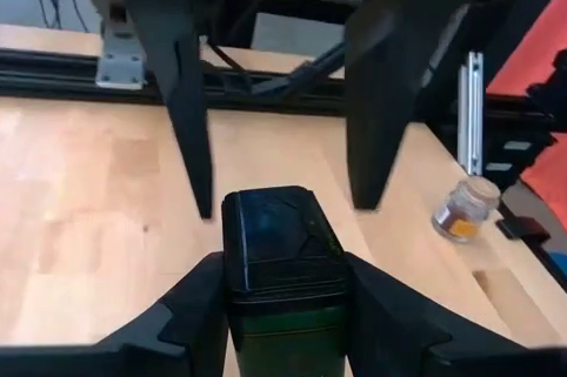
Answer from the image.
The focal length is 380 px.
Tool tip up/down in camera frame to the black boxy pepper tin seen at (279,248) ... up
